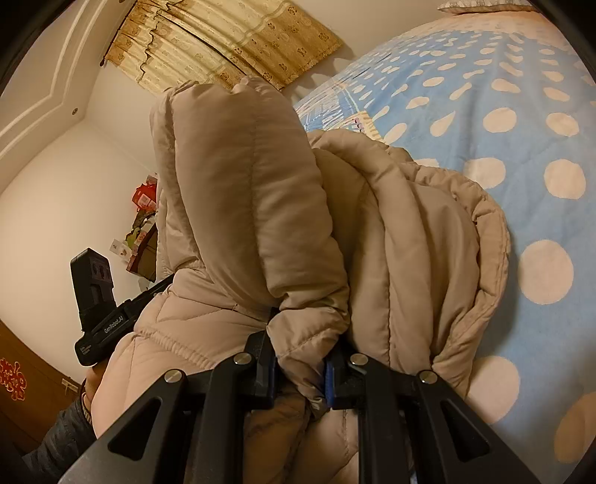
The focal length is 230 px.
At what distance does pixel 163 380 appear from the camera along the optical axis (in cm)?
6.1

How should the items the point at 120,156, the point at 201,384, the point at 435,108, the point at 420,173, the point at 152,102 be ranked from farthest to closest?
the point at 120,156, the point at 152,102, the point at 435,108, the point at 420,173, the point at 201,384

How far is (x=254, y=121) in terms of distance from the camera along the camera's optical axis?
7.5cm

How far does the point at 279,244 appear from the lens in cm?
8.2

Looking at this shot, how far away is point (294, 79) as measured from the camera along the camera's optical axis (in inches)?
54.55

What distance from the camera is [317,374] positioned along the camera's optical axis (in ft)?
0.261

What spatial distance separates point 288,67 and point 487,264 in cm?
191.5

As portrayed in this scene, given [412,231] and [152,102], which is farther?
[152,102]

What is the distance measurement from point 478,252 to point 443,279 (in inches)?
0.91

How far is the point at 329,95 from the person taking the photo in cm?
56.8

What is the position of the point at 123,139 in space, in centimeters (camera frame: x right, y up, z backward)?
(-209.4, 137.4, -181.1)

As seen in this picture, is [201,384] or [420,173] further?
[420,173]

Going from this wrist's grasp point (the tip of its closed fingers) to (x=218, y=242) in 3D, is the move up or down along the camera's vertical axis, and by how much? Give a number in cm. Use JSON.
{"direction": "up", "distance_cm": 4.2}

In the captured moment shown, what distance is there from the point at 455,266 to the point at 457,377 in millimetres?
46

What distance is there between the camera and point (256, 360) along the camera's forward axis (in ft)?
0.254

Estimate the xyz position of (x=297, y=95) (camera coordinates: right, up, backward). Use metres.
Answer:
(-0.033, 1.327, -1.555)

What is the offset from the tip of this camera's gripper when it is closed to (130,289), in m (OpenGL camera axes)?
(-1.562, -0.265, -1.522)

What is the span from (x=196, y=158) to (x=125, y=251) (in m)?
2.143

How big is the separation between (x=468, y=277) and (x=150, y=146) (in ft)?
9.263

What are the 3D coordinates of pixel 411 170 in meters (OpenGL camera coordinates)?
(0.059, 0.047, -0.108)

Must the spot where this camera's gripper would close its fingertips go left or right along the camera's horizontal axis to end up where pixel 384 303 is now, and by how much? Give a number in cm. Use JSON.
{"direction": "right", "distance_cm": 3.0}

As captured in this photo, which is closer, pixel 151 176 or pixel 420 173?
pixel 420 173

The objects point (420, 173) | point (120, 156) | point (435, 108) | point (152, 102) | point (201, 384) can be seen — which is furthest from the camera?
point (120, 156)

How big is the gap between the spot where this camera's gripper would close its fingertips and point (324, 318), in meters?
0.050

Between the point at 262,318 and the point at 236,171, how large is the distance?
6.8cm

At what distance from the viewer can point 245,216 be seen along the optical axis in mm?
83

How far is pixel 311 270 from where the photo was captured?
84 millimetres
